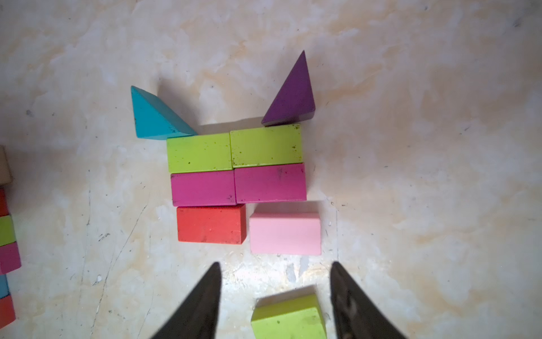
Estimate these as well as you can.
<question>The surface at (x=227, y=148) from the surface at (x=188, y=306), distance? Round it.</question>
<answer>0.11 metres</answer>
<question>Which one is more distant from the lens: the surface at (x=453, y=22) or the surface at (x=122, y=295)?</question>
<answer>The surface at (x=122, y=295)</answer>
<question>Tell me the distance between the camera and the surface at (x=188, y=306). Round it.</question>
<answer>0.07 metres</answer>
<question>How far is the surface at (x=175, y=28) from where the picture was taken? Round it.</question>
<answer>0.18 metres</answer>
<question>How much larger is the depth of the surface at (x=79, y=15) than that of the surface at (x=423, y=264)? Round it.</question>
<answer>0.04 metres</answer>
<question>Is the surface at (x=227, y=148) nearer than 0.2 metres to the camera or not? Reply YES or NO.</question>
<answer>YES</answer>
